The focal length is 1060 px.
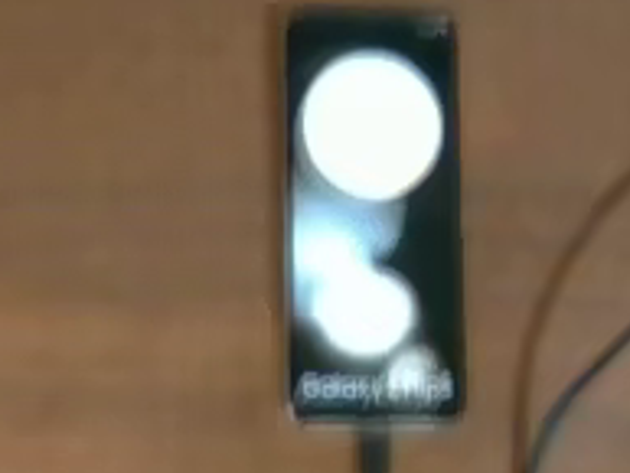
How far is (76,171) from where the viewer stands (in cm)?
40.5

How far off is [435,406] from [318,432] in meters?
0.047

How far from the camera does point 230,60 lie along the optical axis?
16.77 inches

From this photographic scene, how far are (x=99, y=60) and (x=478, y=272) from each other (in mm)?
171

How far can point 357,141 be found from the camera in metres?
0.431

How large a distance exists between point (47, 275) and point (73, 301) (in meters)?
0.014

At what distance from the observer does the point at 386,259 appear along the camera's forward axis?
0.431 meters

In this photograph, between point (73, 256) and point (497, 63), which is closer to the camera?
point (73, 256)

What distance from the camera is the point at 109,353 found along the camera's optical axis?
0.401 meters

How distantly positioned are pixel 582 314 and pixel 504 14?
124 millimetres

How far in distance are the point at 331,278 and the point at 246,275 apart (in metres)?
0.033

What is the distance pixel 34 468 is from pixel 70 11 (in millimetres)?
179

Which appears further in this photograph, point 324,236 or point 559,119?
point 559,119

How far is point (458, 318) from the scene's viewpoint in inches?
17.22

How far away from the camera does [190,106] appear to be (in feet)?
1.378

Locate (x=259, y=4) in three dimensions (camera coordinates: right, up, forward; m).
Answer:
(-0.023, 0.092, 0.432)

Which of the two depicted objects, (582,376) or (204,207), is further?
(582,376)

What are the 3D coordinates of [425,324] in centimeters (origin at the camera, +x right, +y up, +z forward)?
(4.1, -3.5, 43.3)

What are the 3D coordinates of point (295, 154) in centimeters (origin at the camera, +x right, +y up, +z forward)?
(-0.9, 3.2, 42.5)

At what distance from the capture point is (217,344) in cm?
41.3

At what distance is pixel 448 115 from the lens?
1.458 feet
